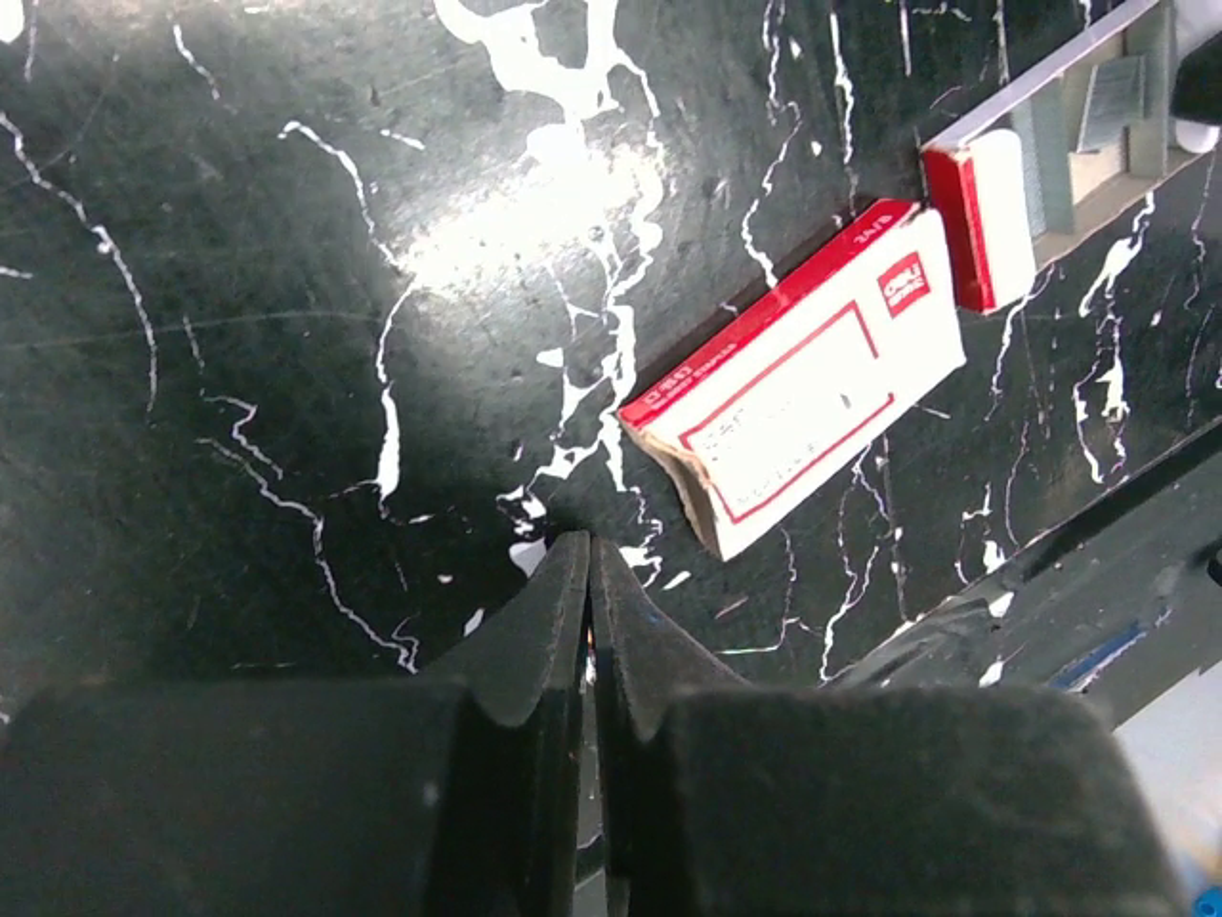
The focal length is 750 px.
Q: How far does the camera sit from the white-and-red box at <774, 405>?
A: 141 millimeters.
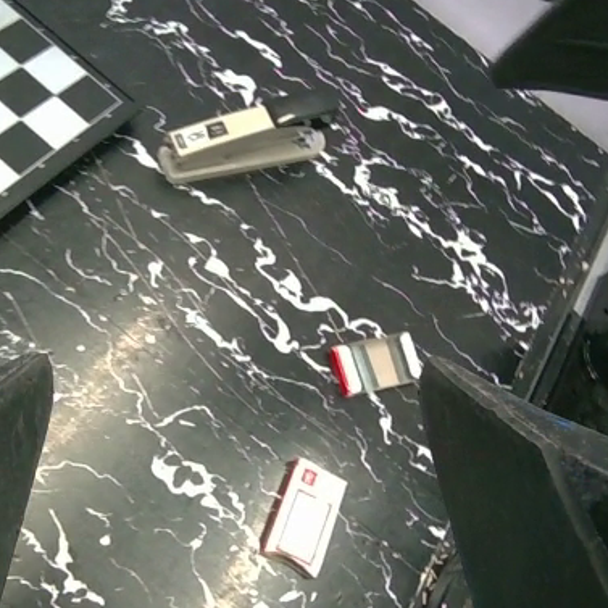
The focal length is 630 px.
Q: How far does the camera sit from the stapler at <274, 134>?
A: 510 millimeters.
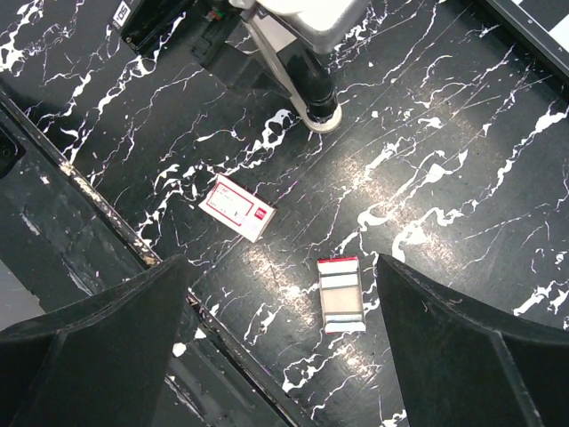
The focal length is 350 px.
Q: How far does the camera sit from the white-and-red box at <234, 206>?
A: 342 millimeters.
